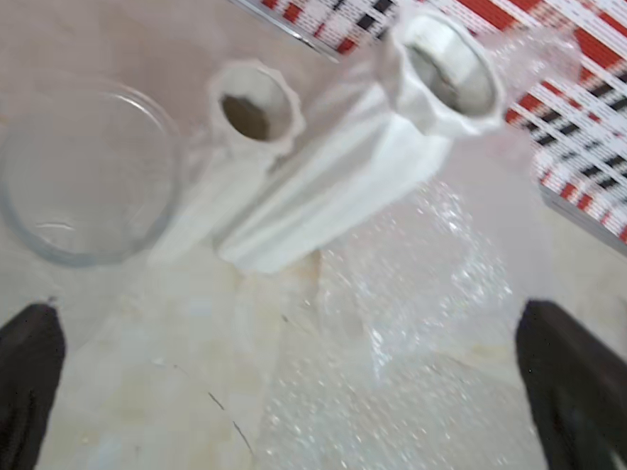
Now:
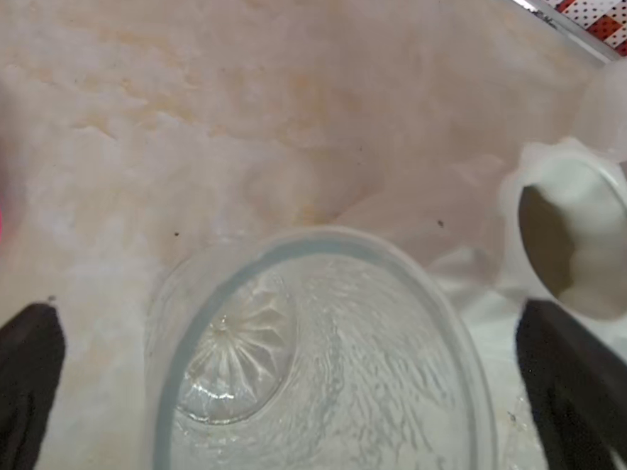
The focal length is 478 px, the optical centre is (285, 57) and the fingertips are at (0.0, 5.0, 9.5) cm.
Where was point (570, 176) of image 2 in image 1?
[259, 84]
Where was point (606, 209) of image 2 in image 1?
[278, 98]
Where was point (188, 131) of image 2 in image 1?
[4, 133]
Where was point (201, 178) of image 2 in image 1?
[17, 169]
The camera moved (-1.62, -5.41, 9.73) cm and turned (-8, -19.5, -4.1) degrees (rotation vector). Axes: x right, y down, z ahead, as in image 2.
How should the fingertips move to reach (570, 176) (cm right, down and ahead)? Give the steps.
Match in image 1: (259, 84)
Lens distortion: small
With the camera's turn undone = (259, 84) rotated by (8, 19.5, 4.1) degrees = (426, 20)
Shift in y = 20 - 176 = -156 px
Pixels from centre = 20 - 57 = -37 px
Depth = (focal length * move down - pixels from centre * move ahead) / shift = (478 * (-5.41) - (-37) * 9.73) / (-156) = (-2585.98 - (-360.01)) / (-156) = -2225.97 / (-156) = 14.3 cm
Right of the camera: about 8.5 cm
Down from the camera: about 3.3 cm
Offset = (right, down, depth) - fingertips = (8.5, 3.3, 14.3) - (0.0, 5.0, 9.5) = (8.5, -1.7, 4.8) cm
Is that point where the fingertips would close? no
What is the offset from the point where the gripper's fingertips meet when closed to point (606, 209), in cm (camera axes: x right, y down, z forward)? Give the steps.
Match in image 1: (278, 98)
Lens distortion: small
With the camera's turn undone = (278, 98) rotated by (8, 19.5, 4.1) degrees = (446, 36)
Shift in y = 36 - 209 = -173 px
Pixels from centre = 36 - 57 = -21 px
Depth = (focal length * move down - pixels from centre * move ahead) / shift = (478 * (-5.41) - (-21) * 9.73) / (-173) = (-2585.98 - (-204.33)) / (-173) = -2381.65 / (-173) = 13.8 cm
Right of the camera: about 9.3 cm
Down from the camera: about 4.1 cm
Offset = (right, down, depth) - fingertips = (9.3, 4.1, 13.8) - (0.0, 5.0, 9.5) = (9.3, -0.9, 4.3) cm
Is that point where the fingertips would close? no
